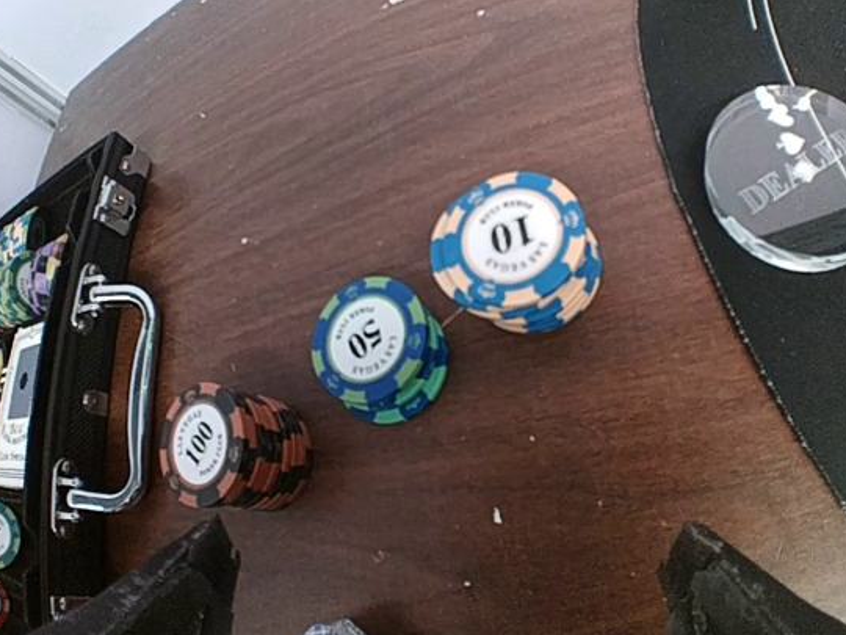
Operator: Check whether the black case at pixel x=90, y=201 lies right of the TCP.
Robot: Nope
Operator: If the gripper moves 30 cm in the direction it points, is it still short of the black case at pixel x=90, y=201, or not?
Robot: Nope
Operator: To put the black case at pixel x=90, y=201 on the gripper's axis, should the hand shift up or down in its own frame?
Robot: Up
